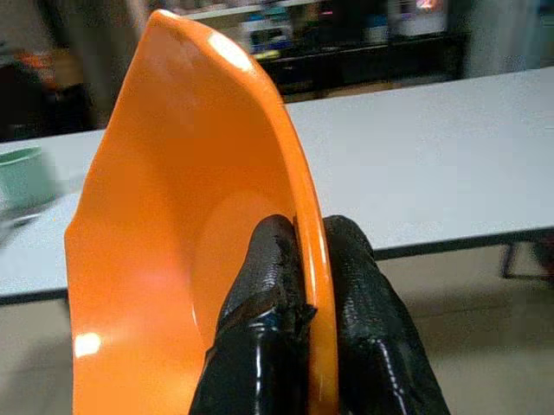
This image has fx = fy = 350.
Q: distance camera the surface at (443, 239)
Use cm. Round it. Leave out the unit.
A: 33
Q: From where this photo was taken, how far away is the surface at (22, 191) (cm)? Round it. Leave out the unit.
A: 51
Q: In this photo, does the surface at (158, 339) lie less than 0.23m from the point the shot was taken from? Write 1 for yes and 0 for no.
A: 1
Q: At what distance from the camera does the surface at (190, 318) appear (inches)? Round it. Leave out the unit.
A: 7
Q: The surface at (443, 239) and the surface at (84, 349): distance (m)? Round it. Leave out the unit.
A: 0.30
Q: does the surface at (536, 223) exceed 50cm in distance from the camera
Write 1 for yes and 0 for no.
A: 0
